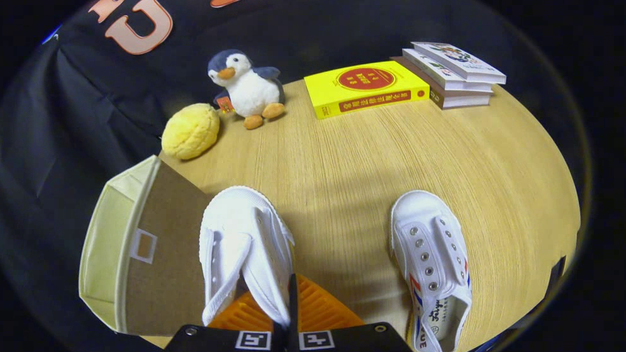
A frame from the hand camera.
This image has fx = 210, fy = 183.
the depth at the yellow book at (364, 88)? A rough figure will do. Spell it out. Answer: three hundred ninety-nine millimetres
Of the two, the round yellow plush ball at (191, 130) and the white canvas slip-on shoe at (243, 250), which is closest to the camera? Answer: the white canvas slip-on shoe
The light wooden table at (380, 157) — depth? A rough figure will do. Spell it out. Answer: three hundred twenty-nine millimetres
